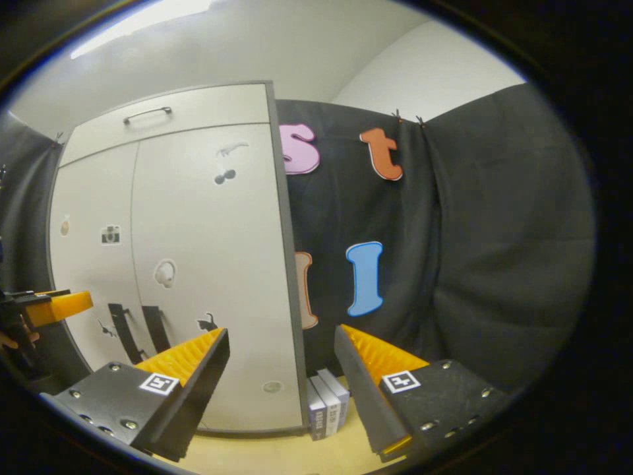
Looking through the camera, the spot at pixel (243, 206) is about 32 centimeters away.
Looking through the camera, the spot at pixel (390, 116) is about 90 centimeters away.
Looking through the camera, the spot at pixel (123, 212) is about 24 centimeters away.
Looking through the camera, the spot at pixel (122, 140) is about 25 centimeters away.
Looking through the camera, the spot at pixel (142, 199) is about 26 centimeters away.
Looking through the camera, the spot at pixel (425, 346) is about 83 centimeters away.
